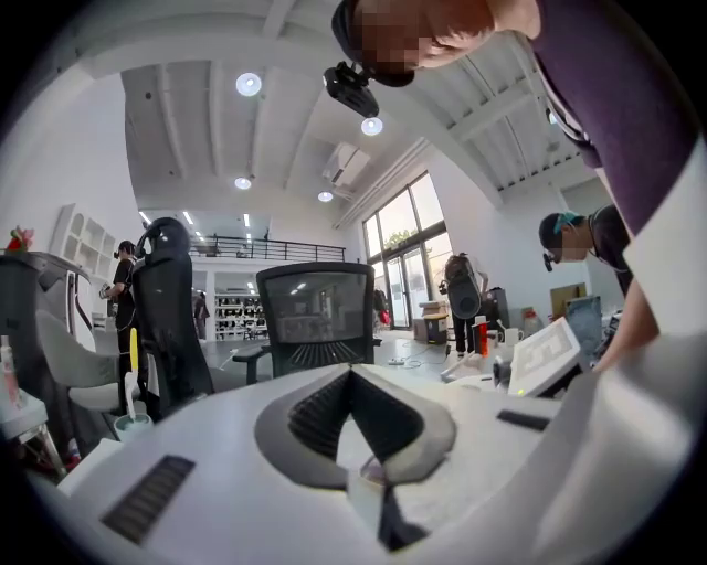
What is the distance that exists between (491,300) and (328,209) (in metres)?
6.39

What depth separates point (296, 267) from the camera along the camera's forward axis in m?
0.58

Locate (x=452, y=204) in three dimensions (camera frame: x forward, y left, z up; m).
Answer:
(3.139, -2.181, 1.722)

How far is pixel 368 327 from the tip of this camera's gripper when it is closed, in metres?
0.62

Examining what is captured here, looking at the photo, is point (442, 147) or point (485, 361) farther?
point (442, 147)

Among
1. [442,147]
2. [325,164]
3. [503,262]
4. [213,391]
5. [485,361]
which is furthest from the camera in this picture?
[325,164]

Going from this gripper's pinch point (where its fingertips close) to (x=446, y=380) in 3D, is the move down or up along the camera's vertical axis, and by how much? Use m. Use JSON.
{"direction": "down", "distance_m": 0.360}

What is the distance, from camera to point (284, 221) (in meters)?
5.62

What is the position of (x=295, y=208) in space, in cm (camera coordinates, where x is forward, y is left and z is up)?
(577.9, 215.3, 283.1)

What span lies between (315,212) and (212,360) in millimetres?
5853

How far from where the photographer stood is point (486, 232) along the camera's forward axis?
2613 mm

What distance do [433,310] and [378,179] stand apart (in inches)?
156.46

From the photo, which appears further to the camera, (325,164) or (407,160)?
(325,164)

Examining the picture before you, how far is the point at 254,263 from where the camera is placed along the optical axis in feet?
15.96

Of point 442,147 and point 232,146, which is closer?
point 442,147

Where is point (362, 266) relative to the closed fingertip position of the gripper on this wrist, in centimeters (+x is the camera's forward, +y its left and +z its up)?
(51.9, -3.0, 11.6)

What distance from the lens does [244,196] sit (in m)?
4.74

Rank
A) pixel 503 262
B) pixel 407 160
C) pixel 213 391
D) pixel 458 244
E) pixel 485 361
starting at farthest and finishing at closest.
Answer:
pixel 407 160, pixel 458 244, pixel 503 262, pixel 485 361, pixel 213 391

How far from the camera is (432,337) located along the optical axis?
9.517 ft

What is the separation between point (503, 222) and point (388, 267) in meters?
3.52

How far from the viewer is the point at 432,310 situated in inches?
133.51

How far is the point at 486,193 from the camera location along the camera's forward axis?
2.03m

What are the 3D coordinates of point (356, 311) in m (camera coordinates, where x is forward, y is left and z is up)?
(0.683, -0.014, -0.120)

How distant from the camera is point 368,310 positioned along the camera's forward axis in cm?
69.8

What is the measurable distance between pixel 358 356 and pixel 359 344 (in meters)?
0.06

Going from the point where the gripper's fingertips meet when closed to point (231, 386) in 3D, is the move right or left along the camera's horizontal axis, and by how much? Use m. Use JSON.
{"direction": "left", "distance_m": 0.548}

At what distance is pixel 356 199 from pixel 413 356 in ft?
17.79
